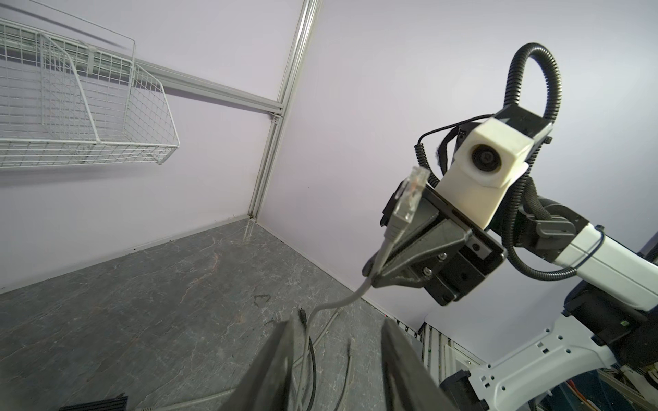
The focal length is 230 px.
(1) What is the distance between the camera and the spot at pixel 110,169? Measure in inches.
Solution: About 18.7 inches
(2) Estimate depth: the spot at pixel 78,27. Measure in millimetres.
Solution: About 344 millimetres
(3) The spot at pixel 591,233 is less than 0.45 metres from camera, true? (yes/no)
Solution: Yes
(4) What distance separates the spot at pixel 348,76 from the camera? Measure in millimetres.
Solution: About 721 millimetres
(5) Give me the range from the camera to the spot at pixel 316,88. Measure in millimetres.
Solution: About 770 millimetres
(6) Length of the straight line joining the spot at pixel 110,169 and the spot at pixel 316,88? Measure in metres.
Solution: About 0.577 metres
